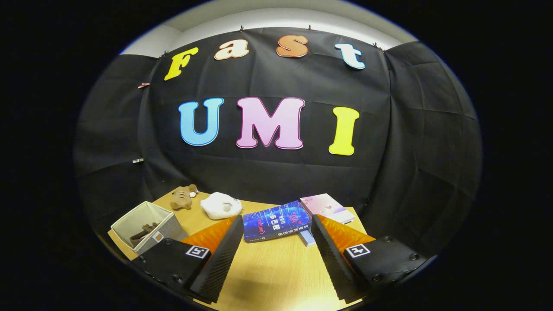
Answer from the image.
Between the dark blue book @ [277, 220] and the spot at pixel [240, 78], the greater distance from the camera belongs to the spot at pixel [240, 78].
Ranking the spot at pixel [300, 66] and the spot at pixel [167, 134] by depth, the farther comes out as the spot at pixel [167, 134].
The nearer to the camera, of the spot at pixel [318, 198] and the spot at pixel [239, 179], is the spot at pixel [318, 198].
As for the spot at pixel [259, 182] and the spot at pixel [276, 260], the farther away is the spot at pixel [259, 182].
